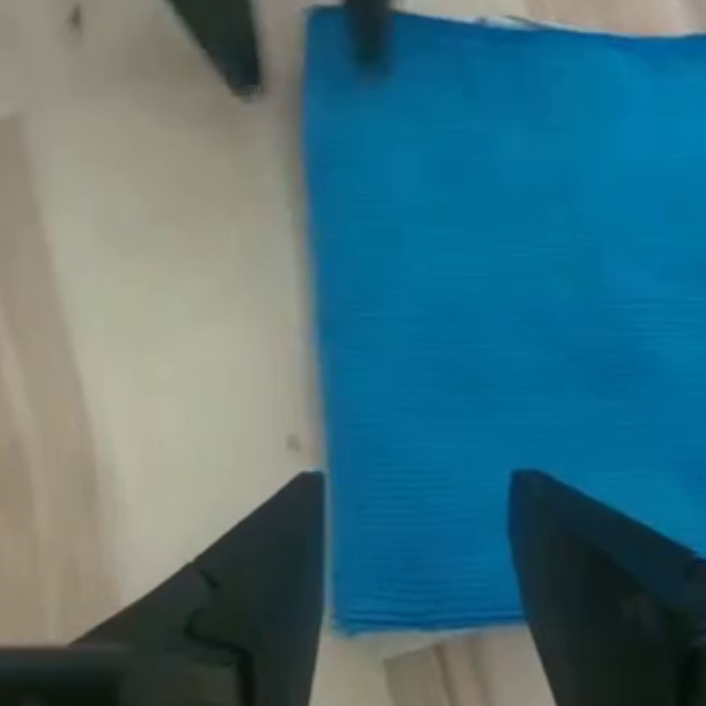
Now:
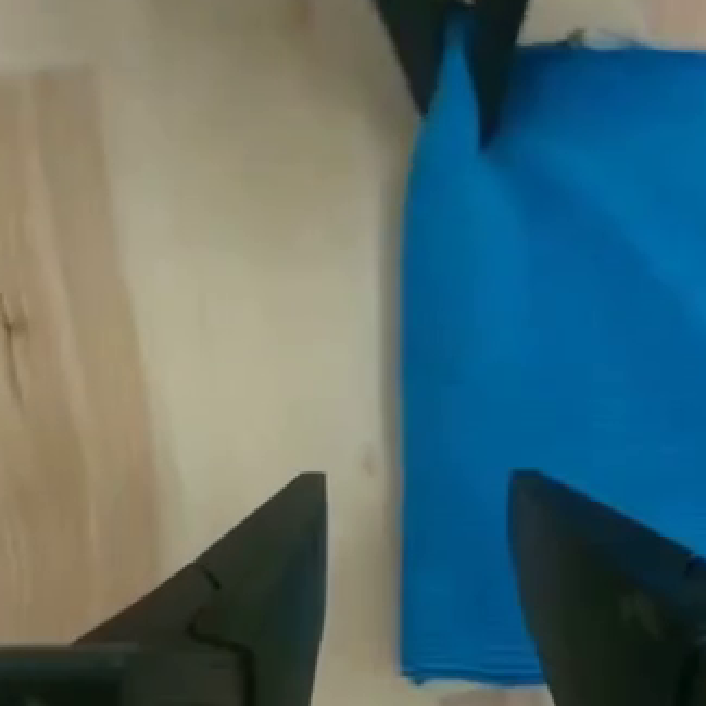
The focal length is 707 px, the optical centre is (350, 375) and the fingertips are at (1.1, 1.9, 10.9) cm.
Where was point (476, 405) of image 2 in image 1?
[391, 377]
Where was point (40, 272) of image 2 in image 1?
out of view
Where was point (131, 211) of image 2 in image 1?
[61, 239]
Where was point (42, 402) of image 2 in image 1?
out of view
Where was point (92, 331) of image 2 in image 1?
[30, 348]
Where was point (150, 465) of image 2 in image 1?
[91, 464]
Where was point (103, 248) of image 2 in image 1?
[37, 274]
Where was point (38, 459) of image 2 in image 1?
out of view
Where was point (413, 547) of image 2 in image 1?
[341, 515]
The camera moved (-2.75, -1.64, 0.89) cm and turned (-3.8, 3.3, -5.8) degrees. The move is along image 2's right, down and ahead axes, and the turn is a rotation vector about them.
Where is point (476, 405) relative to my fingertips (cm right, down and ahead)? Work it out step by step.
In image 1: (391, 377)
Lens distortion: small
Corrected for the turn = (391, 377) rotated by (3.8, -3.3, 5.8) degrees = (352, 332)
Disparity in x = 352 − 476 = -124 px
Pixels from centre = 352 − 350 = 2 px
Depth = (focal length × move right − pixels from centre × move ahead) / disparity = (707 × (-2.75) − 2 × 0.89) / (-124) = (-1944.25 − 1.78) / (-124) = -1946.03 / (-124) = 15.7 cm
Right of the camera = (x − centre x) × depth / focal length = (476 − 350) × 15.7 / 707 = 2.8 cm
Down from the camera = (y − centre y) × depth / focal length = (405 − 375) × 15.7 / 707 = 0.7 cm
Offset = (right, down, depth) − fingertips = (2.8, 0.7, 15.7) − (1.1, 1.9, 10.9) = (1.7, -1.2, 4.8) cm
Between the fingers? no
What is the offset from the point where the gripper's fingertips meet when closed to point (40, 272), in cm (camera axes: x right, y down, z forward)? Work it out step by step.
In image 1: out of view, so can't triangulate
Depth ≈ 15.1 cm
Right of the camera = (x − centre x) × depth / focal length = (40 − 350) × 15.1 / 707 = -6.6 cm
Down from the camera = (y − centre y) × depth / focal length = (272 − 375) × 15.1 / 707 = -2.2 cm
Offset = (right, down, depth) − fingertips = (-6.6, -2.2, 15.1) − (1.1, 1.9, 10.9) = (-7.7, -4.1, 4.2) cm
Between the fingers? no
